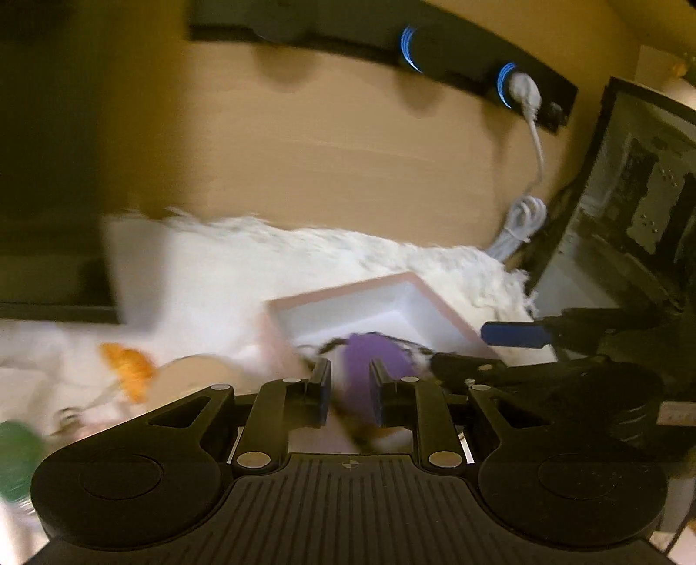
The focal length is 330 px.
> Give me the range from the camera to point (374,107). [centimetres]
28.7 cm
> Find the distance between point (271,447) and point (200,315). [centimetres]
23.1 cm
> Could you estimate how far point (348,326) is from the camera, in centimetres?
33.8 cm
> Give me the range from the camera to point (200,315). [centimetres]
26.3 cm
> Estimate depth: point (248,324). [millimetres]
281 mm
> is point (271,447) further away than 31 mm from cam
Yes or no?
yes
